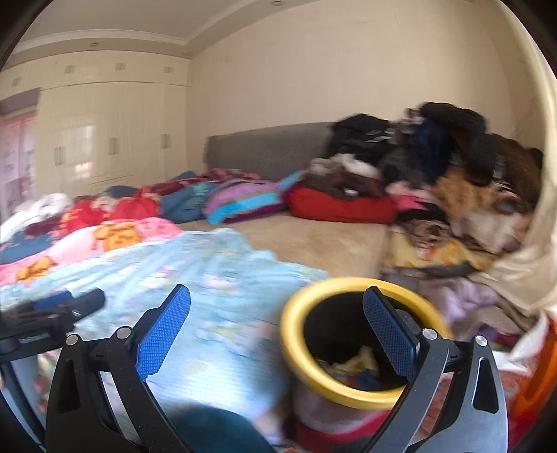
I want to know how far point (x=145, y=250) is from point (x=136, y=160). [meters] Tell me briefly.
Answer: 2.50 m or so.
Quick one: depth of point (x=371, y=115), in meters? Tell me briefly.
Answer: Depth: 1.46 m.
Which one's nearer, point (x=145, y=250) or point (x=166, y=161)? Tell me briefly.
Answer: Closer: point (x=145, y=250)
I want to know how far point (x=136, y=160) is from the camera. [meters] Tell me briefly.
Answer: Around 2.36 m.
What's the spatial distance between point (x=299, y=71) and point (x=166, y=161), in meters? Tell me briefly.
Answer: I'd say 2.21 m.
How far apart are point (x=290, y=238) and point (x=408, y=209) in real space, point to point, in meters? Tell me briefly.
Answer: Just about 0.56 m.
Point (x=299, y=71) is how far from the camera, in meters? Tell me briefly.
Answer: Somewhere near 1.69 m.
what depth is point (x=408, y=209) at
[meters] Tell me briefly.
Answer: 0.83 m or so.
